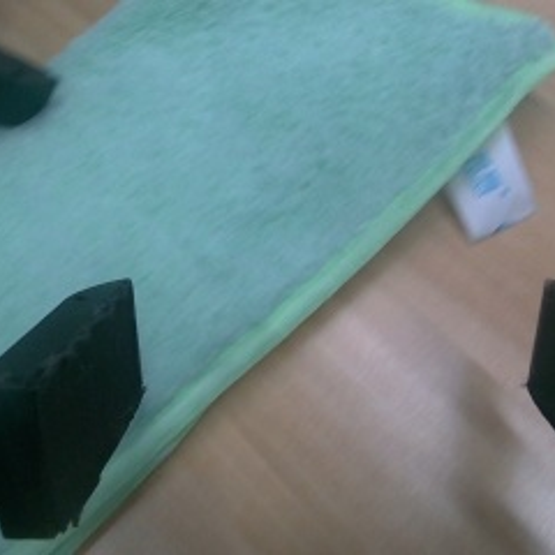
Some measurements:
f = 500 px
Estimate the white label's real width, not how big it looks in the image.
0.024 m
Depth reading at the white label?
0.144 m
